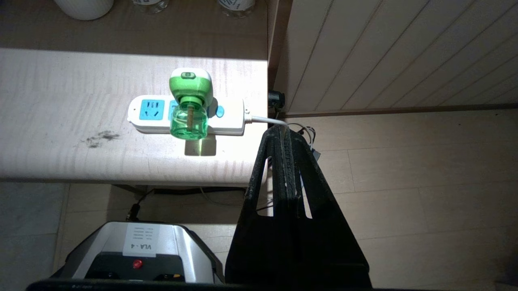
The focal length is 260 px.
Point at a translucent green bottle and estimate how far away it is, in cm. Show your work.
Position in the image: (189, 80)
Edges: (190, 68), (190, 139)
Span in pixels = 139 - 68 = 71 px
Real span ~ 8.8 cm
Distance from the camera = focal length * real span / span in pixels = 260 * 8.8 / 71 = 32.2 cm
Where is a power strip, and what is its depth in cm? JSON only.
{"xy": [150, 110], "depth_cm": 38.0}
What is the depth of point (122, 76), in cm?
42.5
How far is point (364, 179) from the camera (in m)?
1.194
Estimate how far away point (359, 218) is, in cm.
117.2
